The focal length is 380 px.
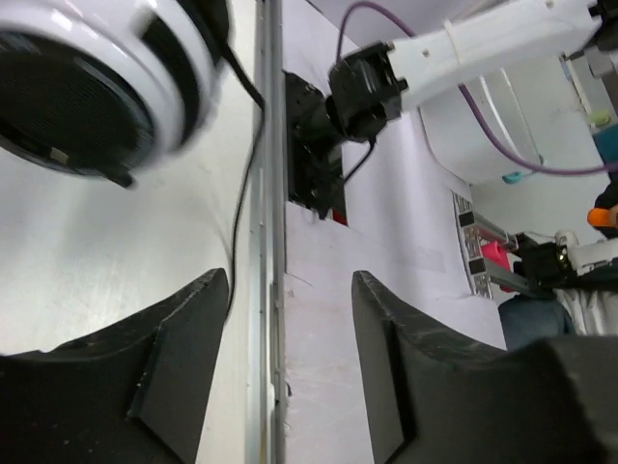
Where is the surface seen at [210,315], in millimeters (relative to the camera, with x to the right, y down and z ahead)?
(-30, 27, 126)

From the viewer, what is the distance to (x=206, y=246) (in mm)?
355

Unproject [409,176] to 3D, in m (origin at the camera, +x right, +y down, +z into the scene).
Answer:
(0.191, -0.105, 0.669)

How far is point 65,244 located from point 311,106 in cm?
36.5

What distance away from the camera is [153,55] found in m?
0.14

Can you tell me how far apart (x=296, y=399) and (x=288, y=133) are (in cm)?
31.4

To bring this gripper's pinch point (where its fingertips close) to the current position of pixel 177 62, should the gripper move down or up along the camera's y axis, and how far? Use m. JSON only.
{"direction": "up", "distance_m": 0.085}

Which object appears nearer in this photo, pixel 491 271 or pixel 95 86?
pixel 95 86

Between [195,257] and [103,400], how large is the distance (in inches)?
11.42

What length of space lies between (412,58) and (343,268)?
244 millimetres

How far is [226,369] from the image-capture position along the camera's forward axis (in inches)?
12.69

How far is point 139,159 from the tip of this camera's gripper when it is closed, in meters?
0.09

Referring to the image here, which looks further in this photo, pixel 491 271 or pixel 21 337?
pixel 491 271

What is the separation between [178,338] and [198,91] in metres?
0.11

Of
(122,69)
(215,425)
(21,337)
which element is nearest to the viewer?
(122,69)

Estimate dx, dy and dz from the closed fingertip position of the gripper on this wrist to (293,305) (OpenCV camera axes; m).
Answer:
(-0.004, 0.056, 0.244)

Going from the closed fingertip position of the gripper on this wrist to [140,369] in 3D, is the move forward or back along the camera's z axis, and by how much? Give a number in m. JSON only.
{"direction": "back", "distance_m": 0.076}

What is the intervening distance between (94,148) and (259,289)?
0.779ft

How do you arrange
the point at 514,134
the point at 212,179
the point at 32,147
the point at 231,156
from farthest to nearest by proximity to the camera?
the point at 514,134, the point at 231,156, the point at 212,179, the point at 32,147

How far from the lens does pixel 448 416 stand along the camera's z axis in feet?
0.18

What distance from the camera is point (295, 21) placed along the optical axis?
1.978 feet

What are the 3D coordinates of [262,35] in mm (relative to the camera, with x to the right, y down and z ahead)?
(-56, -285, 536)

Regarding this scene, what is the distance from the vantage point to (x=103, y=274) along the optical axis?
0.946ft

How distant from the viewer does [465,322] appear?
61.0cm

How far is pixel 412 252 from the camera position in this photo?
58.7 centimetres

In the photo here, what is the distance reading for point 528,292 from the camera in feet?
2.60

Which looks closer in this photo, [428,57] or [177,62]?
[177,62]
